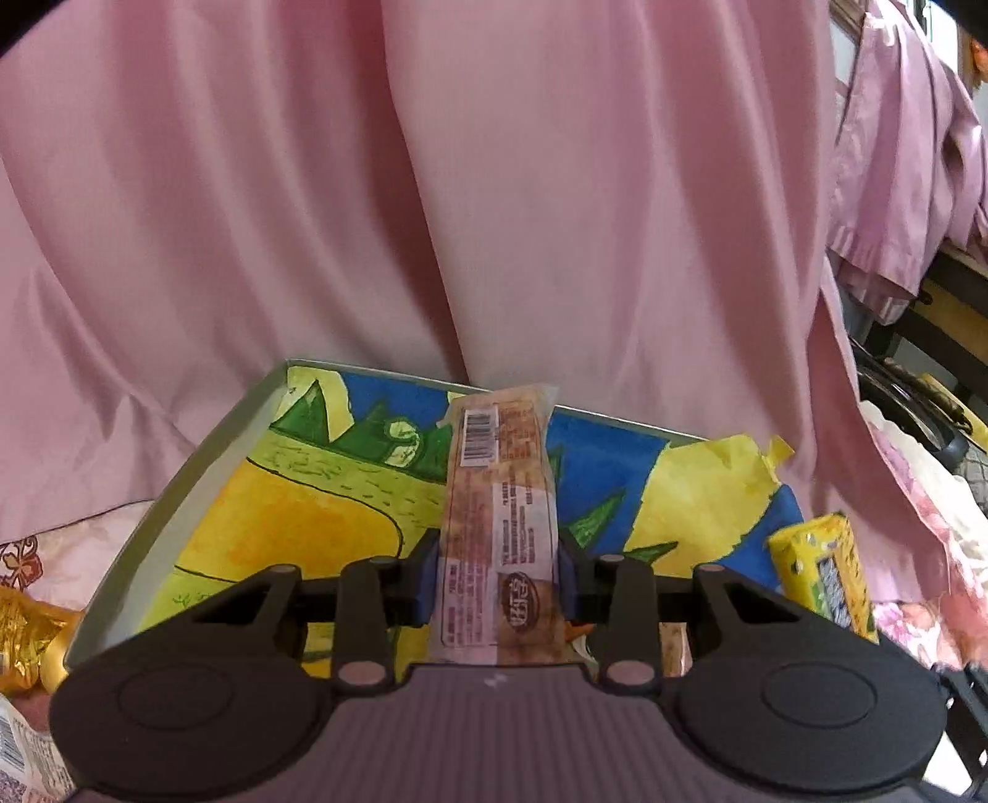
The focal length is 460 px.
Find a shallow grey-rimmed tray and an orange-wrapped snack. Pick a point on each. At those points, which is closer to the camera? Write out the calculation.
Shallow grey-rimmed tray: at (121, 600), depth ≈ 14.9 cm
Orange-wrapped snack: at (495, 611), depth ≈ 11.5 cm
Compare the depths: 11.5 < 14.9
Answer: orange-wrapped snack
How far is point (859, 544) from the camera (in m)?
0.252
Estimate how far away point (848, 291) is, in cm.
52.7
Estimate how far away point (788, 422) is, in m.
0.284
